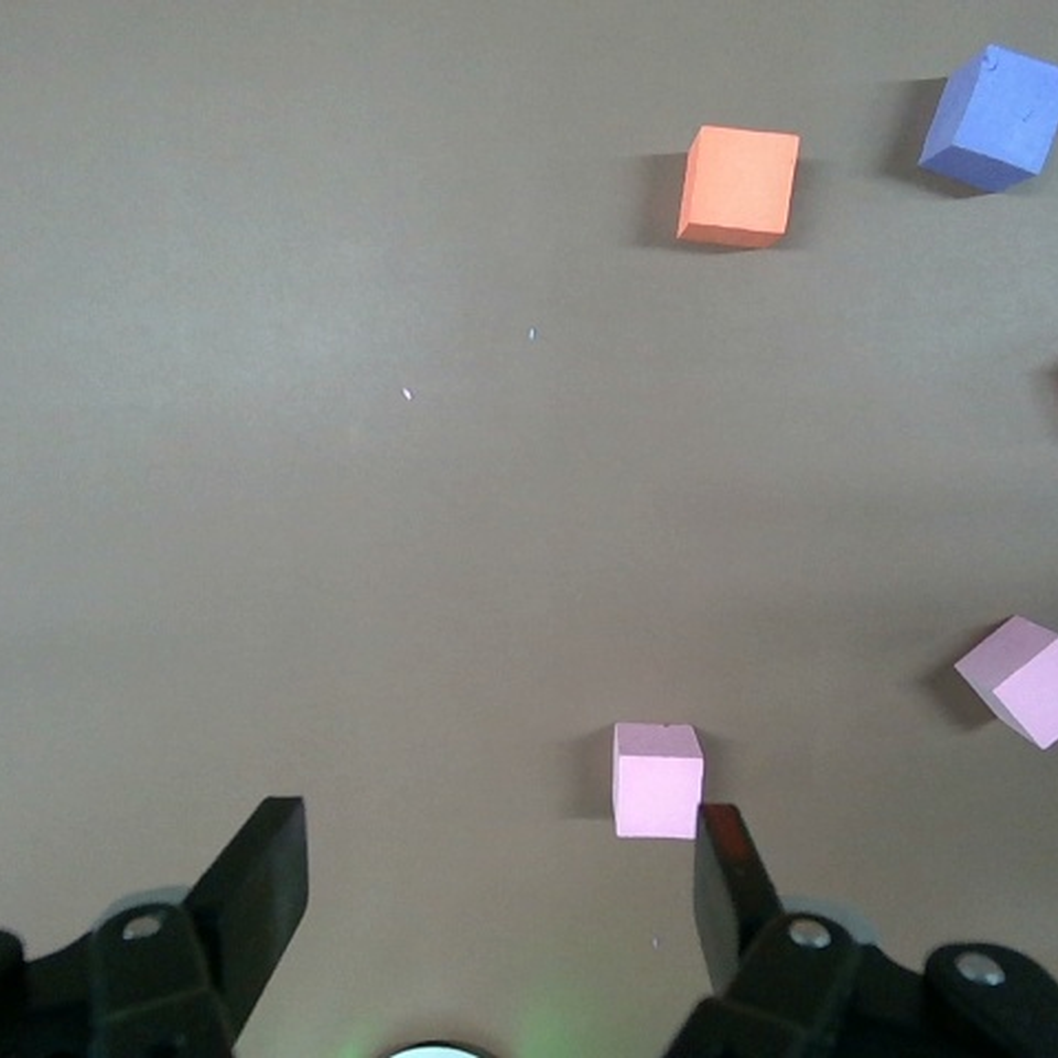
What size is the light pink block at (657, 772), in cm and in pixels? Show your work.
Real size ≈ 7.9 cm
Opposite edges: (655, 835), (660, 725)
Apparent size = √((660 − 655)² + (835 − 725)²) = 110 px
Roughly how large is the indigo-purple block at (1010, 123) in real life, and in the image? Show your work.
Real size ≈ 7.4 cm
Opposite edges: (942, 99), (1052, 139)
Apparent size = √((1052 − 942)² + (139 − 99)²) = 117 px
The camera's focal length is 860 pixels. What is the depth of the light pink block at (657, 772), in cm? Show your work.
Distance from the camera = focal length × real size ÷ apparent size = 860 × 7.9 ÷ 110 = 61.8 cm
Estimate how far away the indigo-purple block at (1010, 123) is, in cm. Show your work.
Distance from the camera = focal length × real size ÷ apparent size = 860 × 7.4 ÷ 117 = 54.4 cm
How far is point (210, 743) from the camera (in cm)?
66.9
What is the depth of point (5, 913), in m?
0.696
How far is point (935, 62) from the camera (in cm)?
57.6
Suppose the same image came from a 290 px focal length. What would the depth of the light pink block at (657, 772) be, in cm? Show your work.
Distance from the camera = focal length × real size ÷ apparent size = 290 × 7.9 ÷ 110 = 20.8 cm
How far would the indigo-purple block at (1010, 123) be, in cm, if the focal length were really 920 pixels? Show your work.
Distance from the camera = focal length × real size ÷ apparent size = 920 × 7.4 ÷ 117 = 58.2 cm
